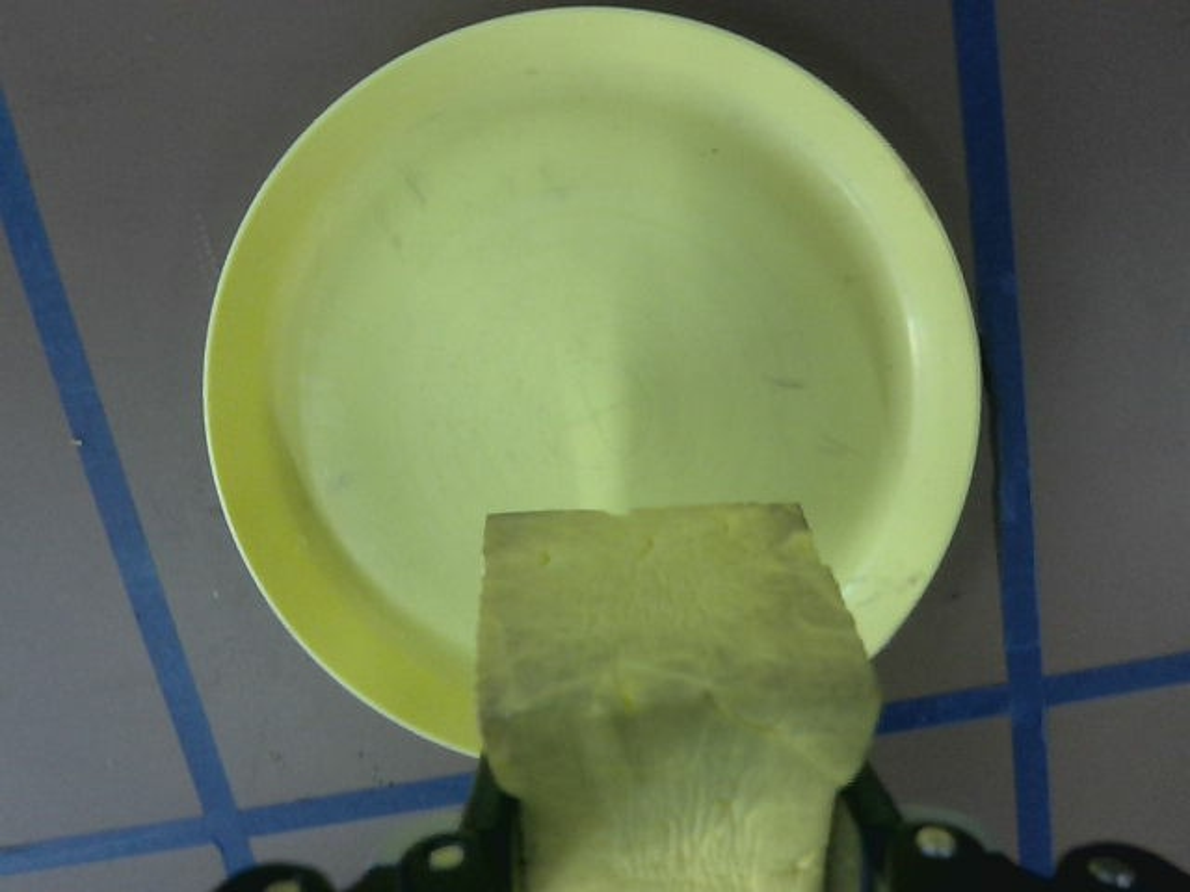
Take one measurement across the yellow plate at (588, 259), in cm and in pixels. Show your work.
Physical size: about 18.2 cm
Edges: (210, 454), (956, 267)
Size in the image = sqrt((956 - 210)^2 + (454 - 267)^2) = 769 px
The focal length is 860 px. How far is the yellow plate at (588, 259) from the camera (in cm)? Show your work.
Distance from the camera = focal length * physical size / size in the image = 860 * 18.2 / 769 = 20.4 cm
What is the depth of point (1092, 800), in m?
0.26
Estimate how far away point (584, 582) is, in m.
0.15
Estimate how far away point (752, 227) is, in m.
0.21
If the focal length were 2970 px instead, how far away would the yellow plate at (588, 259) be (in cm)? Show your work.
Distance from the camera = focal length * physical size / size in the image = 2970 * 18.2 / 769 = 70.3 cm
